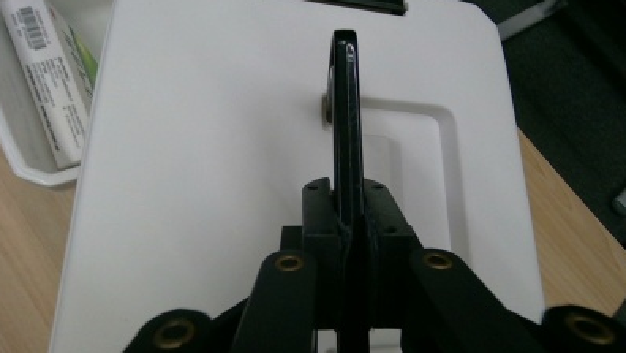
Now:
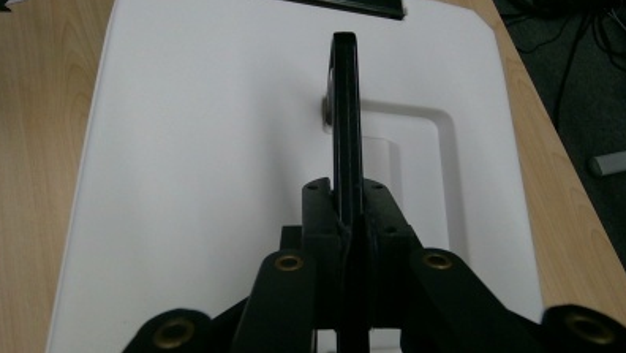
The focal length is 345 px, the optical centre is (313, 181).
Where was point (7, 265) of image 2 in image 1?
out of view
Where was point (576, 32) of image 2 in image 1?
out of view
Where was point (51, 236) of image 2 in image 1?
out of view
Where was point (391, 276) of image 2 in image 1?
on the gripper
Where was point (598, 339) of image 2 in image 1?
on the gripper
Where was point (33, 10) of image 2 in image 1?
out of view
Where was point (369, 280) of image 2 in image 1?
on the gripper
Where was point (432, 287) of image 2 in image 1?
on the gripper
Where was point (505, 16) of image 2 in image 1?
out of view
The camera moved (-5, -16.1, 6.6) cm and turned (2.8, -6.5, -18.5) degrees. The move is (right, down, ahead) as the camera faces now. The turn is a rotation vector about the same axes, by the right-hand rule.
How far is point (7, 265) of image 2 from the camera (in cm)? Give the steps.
In image 1: out of view, so can't triangulate
Depth by eye ≈ 26.6 cm
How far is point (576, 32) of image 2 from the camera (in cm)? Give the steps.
In image 1: out of view, so can't triangulate
Depth by eye ≈ 132.1 cm
